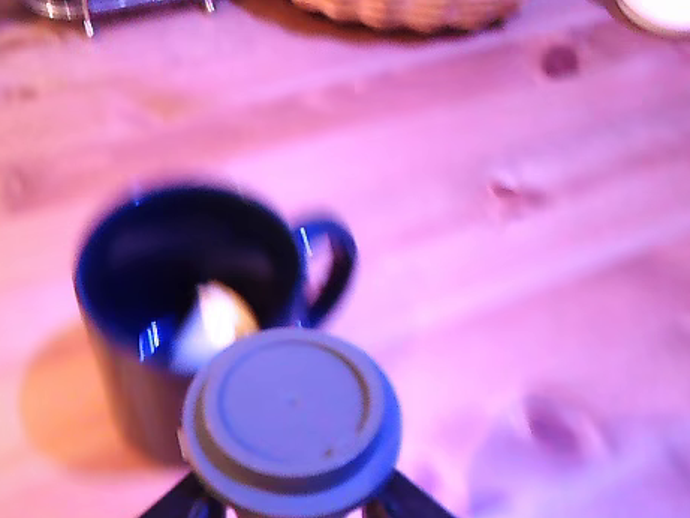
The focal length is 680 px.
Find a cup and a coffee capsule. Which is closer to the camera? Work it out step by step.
Cup: pixel (171, 289), depth ≈ 30.4 cm
Coffee capsule: pixel (292, 419), depth ≈ 10.6 cm
Compare the depths: 10.6 < 30.4
Closer to the camera: coffee capsule
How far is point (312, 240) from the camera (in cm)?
26.1
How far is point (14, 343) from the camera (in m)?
0.323
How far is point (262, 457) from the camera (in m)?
0.101
